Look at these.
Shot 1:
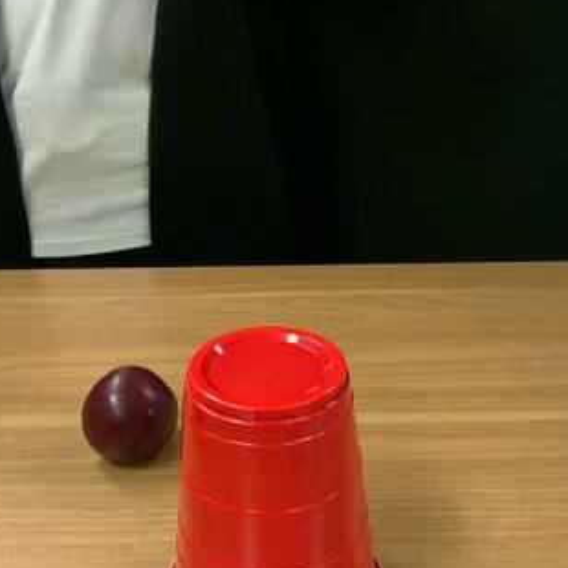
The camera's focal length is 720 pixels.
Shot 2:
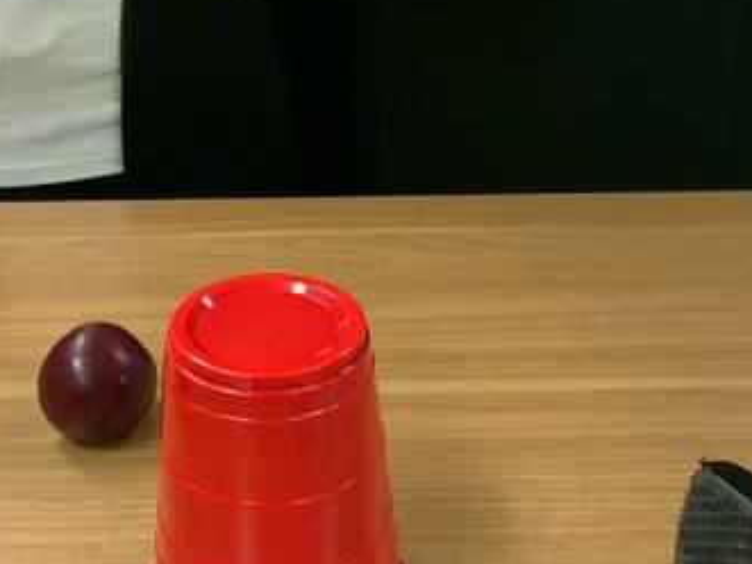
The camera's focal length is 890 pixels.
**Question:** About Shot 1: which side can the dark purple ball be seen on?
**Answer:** left

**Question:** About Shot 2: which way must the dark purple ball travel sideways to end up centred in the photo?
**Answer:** right

